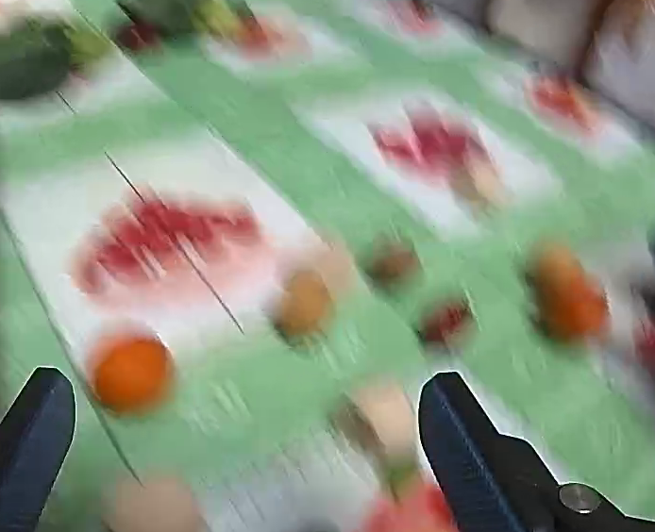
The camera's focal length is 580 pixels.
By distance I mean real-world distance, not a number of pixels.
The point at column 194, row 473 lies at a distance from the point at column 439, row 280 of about 14.1 cm.
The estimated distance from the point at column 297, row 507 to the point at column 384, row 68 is 35.3 cm.
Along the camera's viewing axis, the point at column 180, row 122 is 32.8 cm out.
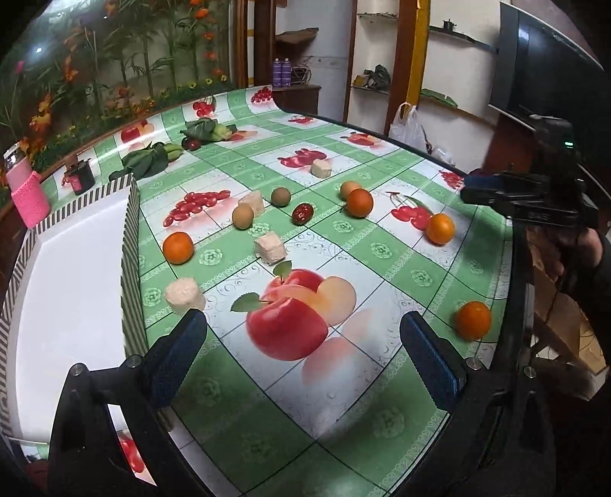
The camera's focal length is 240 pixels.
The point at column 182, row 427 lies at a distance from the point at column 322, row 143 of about 44.6 cm.
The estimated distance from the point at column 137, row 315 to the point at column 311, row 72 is 180.8 cm.
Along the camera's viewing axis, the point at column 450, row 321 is 15.6 cm out.
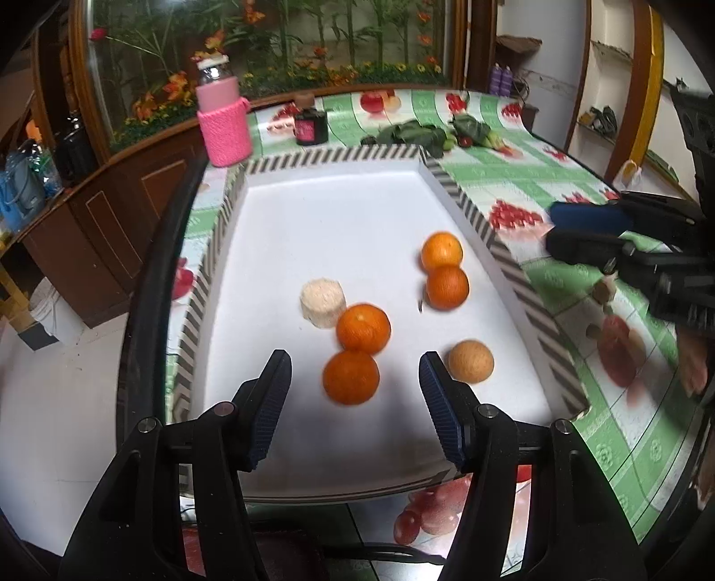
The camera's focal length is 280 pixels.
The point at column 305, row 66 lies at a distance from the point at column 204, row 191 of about 97.0 cm.
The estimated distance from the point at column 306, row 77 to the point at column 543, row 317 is 121.3 cm.
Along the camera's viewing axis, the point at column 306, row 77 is 87.4 cm out.
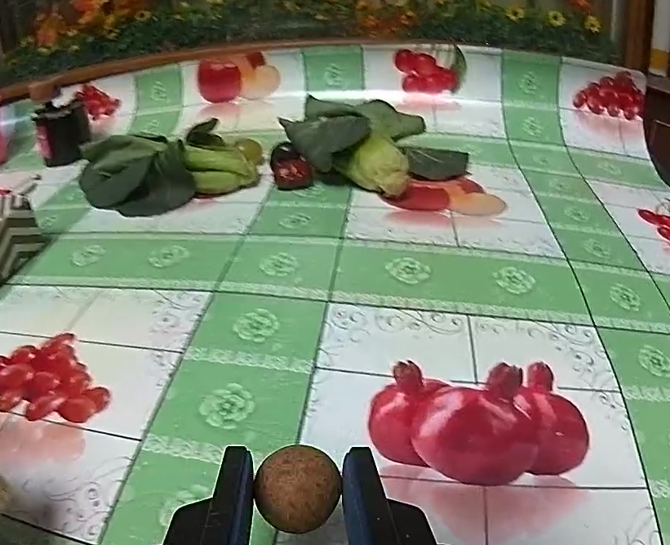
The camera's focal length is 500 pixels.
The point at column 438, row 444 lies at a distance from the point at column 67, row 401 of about 15.1 cm.
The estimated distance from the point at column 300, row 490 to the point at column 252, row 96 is 45.3 cm.
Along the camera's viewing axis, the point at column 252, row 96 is 49.0 cm out.
